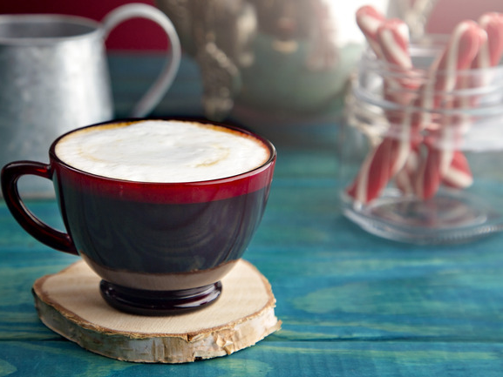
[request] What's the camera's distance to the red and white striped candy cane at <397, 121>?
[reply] The red and white striped candy cane at <397, 121> sits about 65.4 cm away.
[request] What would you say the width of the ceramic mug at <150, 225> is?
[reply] 10.6 cm, roughly.
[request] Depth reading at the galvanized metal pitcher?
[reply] About 68.1 cm.
